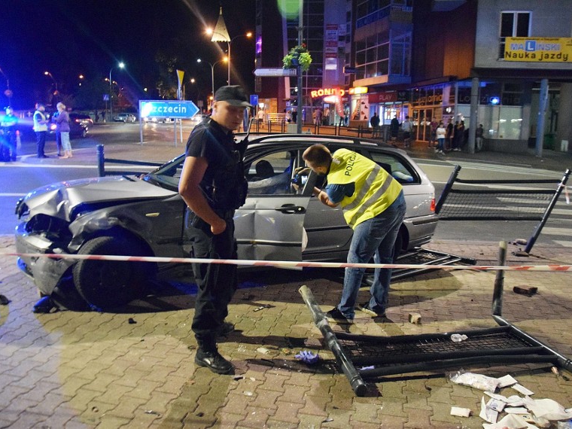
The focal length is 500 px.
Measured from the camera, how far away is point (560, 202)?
1191 centimetres

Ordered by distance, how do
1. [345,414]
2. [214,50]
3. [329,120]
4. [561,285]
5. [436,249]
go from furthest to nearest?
[214,50], [329,120], [436,249], [561,285], [345,414]

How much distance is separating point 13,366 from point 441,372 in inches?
128

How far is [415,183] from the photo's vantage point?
20.7 feet

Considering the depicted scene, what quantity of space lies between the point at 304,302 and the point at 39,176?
11264 millimetres

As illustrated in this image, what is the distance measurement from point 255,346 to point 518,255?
4.87 m

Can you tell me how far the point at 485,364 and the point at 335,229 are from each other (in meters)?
2.19

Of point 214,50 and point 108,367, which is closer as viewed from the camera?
point 108,367

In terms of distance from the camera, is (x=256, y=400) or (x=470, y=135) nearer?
(x=256, y=400)

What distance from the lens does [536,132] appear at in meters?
28.8

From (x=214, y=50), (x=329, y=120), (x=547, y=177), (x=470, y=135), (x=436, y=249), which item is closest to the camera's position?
(x=436, y=249)

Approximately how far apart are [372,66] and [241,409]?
3711cm

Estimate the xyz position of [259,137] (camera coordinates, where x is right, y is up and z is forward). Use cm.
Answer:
(-31, 88, 578)

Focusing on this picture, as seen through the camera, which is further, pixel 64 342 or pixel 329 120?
pixel 329 120

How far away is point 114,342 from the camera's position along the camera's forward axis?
13.9ft

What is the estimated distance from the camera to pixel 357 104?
43.6 m

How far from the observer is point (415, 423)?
3218 millimetres

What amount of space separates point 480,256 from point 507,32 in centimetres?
2262

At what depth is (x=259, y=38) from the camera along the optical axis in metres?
66.7

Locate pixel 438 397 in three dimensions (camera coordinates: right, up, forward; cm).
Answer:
(108, -129, 354)

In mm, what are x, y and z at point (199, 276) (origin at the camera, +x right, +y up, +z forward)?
(-650, -465, 3780)

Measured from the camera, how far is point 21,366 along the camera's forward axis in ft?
12.5

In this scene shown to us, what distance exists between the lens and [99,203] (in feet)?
16.0
